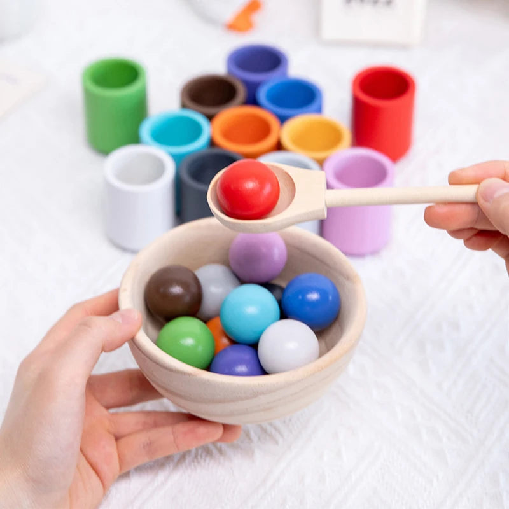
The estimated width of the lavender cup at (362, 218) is 0.035 m.
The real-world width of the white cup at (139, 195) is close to 0.039 m.
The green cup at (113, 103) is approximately 0.037 m in width.
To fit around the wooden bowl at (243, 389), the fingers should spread 0.111 m.
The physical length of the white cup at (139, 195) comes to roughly 0.060 m.
